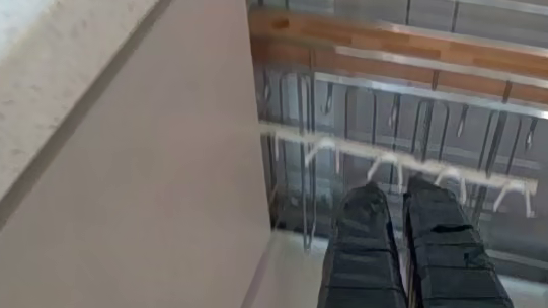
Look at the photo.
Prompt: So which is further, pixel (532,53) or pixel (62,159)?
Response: pixel (532,53)

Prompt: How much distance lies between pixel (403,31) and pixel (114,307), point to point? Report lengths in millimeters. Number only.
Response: 437

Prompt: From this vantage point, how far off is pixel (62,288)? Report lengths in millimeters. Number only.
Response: 290

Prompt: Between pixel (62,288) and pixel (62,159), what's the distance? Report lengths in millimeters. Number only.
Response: 57

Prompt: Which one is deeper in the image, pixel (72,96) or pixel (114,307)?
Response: pixel (114,307)

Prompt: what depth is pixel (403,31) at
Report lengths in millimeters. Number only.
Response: 667

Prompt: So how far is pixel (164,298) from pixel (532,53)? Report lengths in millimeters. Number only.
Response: 429

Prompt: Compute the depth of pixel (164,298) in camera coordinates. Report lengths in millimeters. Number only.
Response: 406

